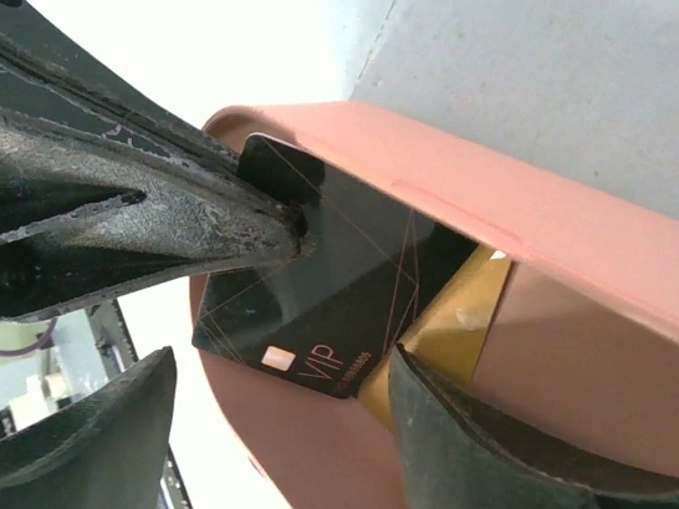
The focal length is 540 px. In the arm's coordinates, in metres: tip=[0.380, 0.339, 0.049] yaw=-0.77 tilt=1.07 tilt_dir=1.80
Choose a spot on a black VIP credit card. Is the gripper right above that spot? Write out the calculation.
Black VIP credit card: pixel (306, 317)
Where the gripper would land: (329, 344)
Offset right in the image ≈ -0.003 m
Offset up in the image ≈ 0.009 m
Image right, in the arm's axes = (cos(yaw), sin(yaw)) = (cos(-0.77), sin(-0.77)) = (0.718, -0.696)
Image up, in the arm's axes = (-sin(yaw), cos(yaw)) = (0.696, 0.718)
Move = offset right × image right + offset up × image up = -0.003 × (0.718, -0.696) + 0.009 × (0.696, 0.718) = (0.004, 0.009) m
Goal = tip + move = (0.380, 0.339) + (0.004, 0.009) = (0.384, 0.348) m
Length of the move = √(0.004² + 0.009²) = 0.010 m
Lined up (within 0.02 m)? 0.010 < 0.02, so yes
